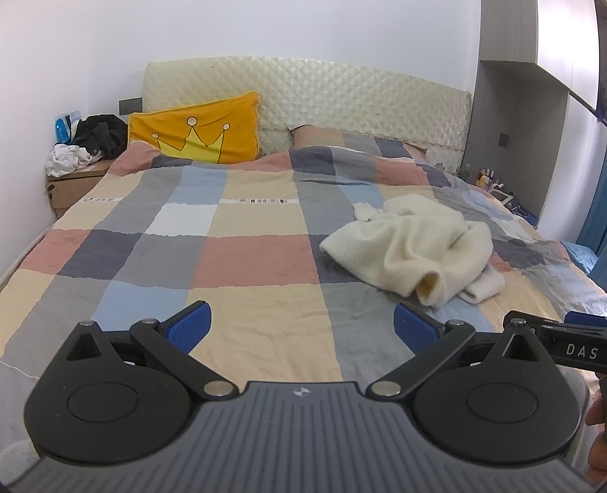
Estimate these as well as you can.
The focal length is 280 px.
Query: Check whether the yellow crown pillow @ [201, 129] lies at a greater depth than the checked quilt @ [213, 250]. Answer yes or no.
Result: yes
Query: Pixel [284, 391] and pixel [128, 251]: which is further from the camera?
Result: pixel [128, 251]
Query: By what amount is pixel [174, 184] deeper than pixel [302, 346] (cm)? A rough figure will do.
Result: approximately 50 centimeters
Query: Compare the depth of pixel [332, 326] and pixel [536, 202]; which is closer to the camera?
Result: pixel [332, 326]
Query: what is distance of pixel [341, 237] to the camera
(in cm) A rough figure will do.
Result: approximately 55 centimeters
